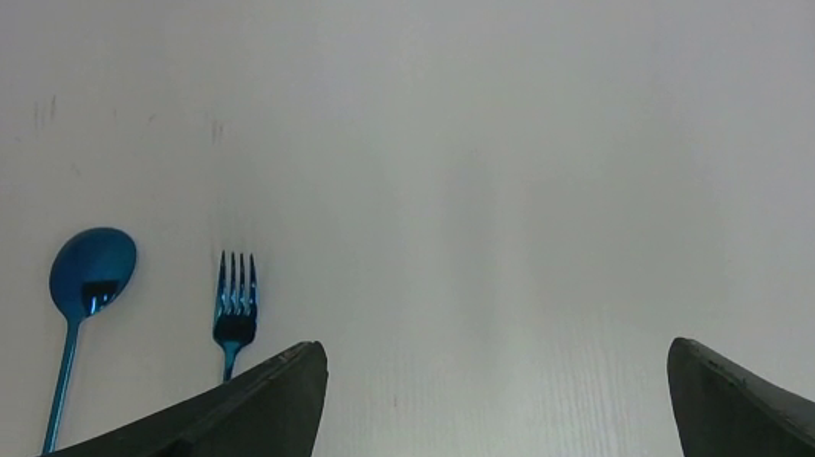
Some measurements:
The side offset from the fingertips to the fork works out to 15.3 centimetres to the left.
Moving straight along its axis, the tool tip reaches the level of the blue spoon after 13.9 centimetres.
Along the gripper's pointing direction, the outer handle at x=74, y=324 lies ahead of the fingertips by 10.9 centimetres.
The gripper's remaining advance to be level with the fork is 13.2 centimetres.
